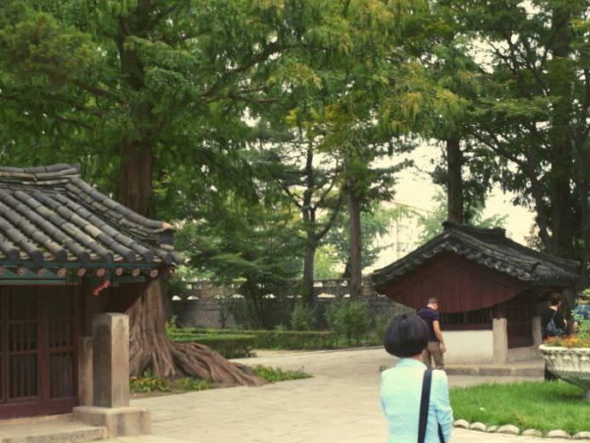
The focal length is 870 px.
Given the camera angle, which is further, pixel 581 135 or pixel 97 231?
pixel 581 135

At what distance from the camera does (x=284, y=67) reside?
52.4 feet

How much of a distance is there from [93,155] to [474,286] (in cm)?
902

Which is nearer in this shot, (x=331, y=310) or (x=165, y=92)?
(x=165, y=92)

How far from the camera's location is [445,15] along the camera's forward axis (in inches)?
894

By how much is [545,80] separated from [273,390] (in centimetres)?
1206

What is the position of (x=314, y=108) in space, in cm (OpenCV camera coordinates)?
(35, -206, 1621)

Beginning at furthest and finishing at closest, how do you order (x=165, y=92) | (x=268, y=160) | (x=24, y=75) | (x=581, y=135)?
1. (x=268, y=160)
2. (x=581, y=135)
3. (x=165, y=92)
4. (x=24, y=75)

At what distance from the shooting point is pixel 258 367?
20.4 m

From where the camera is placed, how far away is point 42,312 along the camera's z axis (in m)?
10.6

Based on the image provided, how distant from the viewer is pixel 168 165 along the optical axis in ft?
66.5

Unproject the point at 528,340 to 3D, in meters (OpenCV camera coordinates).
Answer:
(5.65, 2.88, 21.04)

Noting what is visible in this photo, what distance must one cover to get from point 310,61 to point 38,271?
8242mm

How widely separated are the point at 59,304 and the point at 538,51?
59.4 ft

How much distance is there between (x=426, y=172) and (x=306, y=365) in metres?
12.2

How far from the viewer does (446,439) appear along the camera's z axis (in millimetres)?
4328

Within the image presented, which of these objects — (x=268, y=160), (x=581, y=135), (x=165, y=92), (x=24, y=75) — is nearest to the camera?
(x=24, y=75)

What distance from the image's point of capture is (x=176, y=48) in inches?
645

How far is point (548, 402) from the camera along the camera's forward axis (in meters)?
13.2

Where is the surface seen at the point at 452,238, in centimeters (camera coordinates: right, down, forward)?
(363, 40, 2021)

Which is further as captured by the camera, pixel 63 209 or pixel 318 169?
pixel 318 169

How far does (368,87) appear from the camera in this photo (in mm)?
17872

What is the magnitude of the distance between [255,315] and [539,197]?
15833 mm
